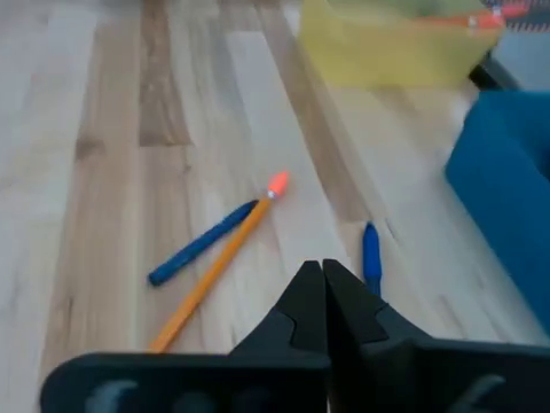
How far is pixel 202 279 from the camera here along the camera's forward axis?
0.210 metres

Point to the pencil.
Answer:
(217, 267)

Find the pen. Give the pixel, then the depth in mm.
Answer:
[204,243], 226 mm

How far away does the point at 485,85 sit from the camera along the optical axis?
0.406 meters

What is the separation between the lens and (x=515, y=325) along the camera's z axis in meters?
0.231

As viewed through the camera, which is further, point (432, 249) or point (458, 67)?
point (458, 67)

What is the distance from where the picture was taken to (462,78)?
15.78 inches

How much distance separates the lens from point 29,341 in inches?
7.10

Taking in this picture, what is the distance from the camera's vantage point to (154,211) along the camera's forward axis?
24.1cm

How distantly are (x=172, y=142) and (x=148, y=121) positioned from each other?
3.2 centimetres

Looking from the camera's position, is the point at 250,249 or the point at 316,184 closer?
the point at 250,249

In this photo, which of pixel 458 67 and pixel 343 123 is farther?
pixel 458 67

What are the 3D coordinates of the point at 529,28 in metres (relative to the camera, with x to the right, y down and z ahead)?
(1.979, -1.383, 2.867)

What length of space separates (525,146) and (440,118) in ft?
0.256

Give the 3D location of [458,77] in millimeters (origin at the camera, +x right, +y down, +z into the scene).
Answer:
(198, -138, 398)

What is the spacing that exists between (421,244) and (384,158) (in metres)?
0.086

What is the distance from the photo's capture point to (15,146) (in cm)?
25.7

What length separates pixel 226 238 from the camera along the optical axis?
0.776ft

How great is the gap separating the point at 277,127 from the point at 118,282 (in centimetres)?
17.9
